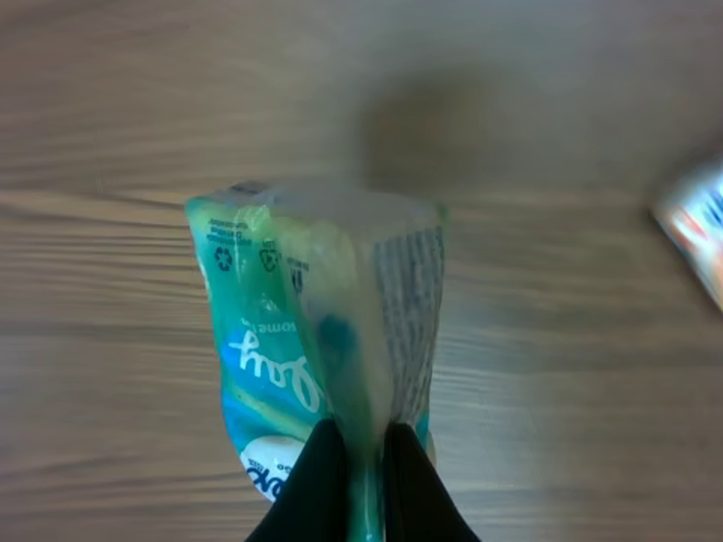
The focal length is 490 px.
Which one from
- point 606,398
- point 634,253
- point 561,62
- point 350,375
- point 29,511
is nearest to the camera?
point 350,375

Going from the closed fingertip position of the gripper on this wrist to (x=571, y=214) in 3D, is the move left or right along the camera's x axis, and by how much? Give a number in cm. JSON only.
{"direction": "right", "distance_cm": 8.7}

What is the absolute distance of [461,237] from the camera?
0.216 metres

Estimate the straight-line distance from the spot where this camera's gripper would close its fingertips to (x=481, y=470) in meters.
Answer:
0.195

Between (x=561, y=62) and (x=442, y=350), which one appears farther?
(x=442, y=350)

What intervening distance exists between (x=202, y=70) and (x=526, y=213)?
15.0 centimetres

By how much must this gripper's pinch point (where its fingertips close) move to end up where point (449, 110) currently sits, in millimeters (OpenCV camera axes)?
(33, -100, 102)

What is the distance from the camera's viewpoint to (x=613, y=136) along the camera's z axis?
0.628 feet

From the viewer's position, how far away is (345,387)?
8.5 centimetres

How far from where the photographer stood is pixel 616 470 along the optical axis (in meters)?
0.252

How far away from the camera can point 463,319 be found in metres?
0.232

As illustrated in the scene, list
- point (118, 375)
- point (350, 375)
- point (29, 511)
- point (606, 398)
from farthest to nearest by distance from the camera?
point (29, 511), point (118, 375), point (606, 398), point (350, 375)

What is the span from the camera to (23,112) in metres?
0.224

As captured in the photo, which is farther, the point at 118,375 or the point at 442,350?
the point at 118,375

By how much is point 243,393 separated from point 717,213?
0.599 ft

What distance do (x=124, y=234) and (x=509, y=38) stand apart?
194mm

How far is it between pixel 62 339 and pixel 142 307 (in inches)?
2.19

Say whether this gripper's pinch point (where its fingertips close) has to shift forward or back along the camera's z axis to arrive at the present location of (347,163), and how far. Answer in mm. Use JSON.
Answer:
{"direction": "forward", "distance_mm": 117}

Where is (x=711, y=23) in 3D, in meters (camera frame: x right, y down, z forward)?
(0.128, -0.091, 0.172)

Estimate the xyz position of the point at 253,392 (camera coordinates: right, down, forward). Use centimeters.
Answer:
(-2.3, 2.6, 10.6)

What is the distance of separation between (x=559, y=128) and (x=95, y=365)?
26.4 centimetres

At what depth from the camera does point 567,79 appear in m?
0.186

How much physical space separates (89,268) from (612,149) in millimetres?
250

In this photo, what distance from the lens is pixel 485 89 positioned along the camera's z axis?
0.631ft

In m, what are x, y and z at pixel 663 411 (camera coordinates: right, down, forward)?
(0.149, 0.069, 0.234)

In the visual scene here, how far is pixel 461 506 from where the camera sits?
0.905ft

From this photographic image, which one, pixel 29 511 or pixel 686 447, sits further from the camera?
pixel 29 511
